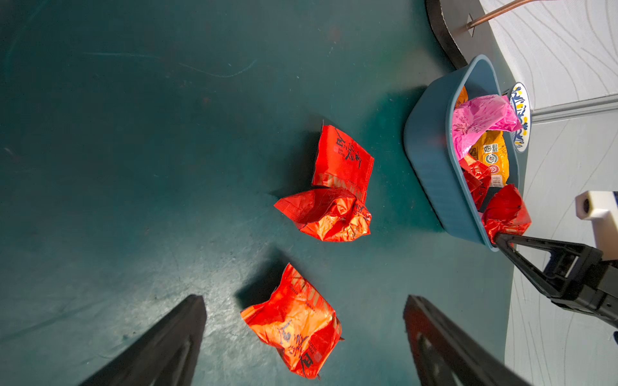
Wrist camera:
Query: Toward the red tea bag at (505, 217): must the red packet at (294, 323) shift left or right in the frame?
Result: Right.
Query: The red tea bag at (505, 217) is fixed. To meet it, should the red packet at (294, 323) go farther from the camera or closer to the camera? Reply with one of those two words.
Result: Farther.
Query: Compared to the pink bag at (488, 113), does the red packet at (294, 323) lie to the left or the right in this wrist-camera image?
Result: Left.
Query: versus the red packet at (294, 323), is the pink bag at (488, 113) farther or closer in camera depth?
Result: Farther.
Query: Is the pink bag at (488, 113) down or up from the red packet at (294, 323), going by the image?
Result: Up.
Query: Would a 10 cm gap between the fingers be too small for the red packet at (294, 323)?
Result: No.
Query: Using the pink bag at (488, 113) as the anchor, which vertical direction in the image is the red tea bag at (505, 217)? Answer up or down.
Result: Down.
